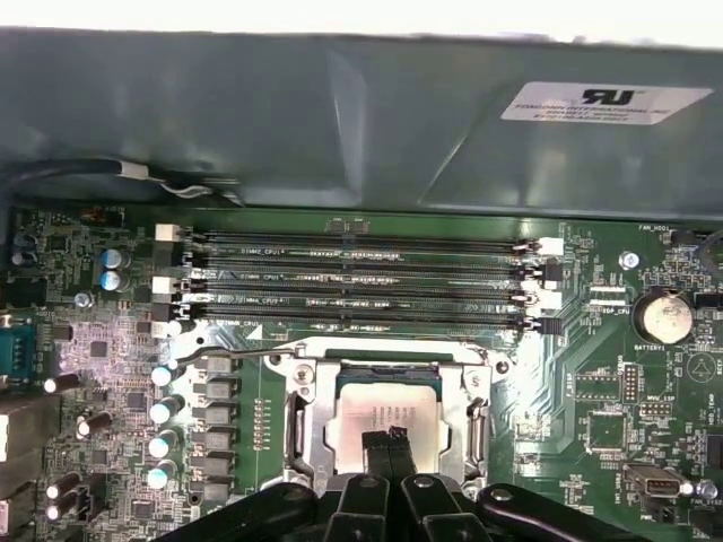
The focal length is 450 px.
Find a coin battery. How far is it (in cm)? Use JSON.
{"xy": [663, 317], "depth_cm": 18.1}
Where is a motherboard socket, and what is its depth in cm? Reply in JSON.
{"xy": [295, 425], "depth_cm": 18.3}
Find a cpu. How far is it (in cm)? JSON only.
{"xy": [364, 407], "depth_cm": 17.9}
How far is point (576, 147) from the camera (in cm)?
10.2
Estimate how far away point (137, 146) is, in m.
0.12
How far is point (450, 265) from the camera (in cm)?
18.6
